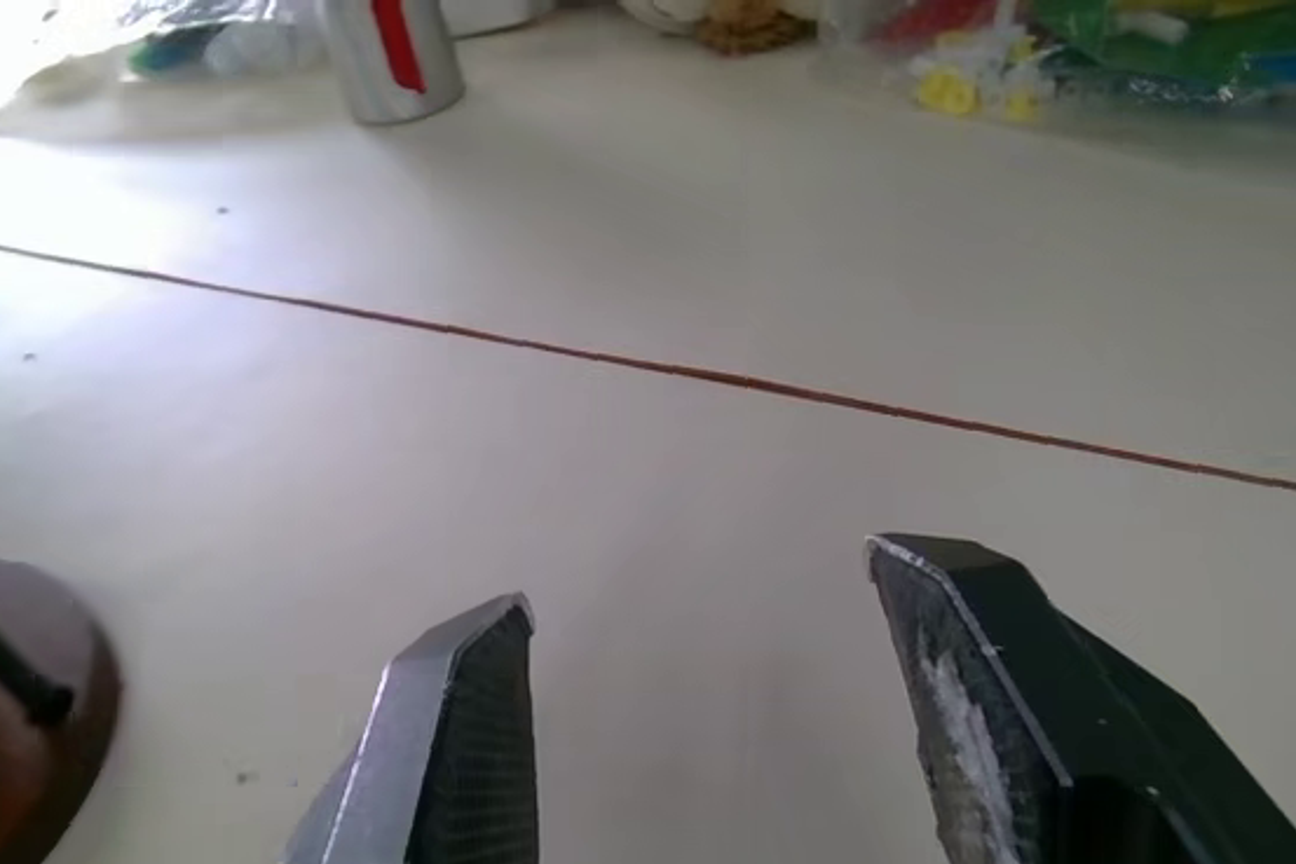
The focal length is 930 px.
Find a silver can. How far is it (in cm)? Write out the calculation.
Position in the image: (392, 48)
Opposite edges: (333, 68), (451, 39)
Size in the image = sqrt((451 - 333)**2 + (68 - 39)**2) = 122 px
Real size ~ 5.1 cm
Distance = focal length * real size / size in the image = 930 * 5.1 / 122 = 38.9 cm
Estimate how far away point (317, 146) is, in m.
0.374
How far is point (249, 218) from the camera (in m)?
0.337
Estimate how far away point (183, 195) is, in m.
0.362
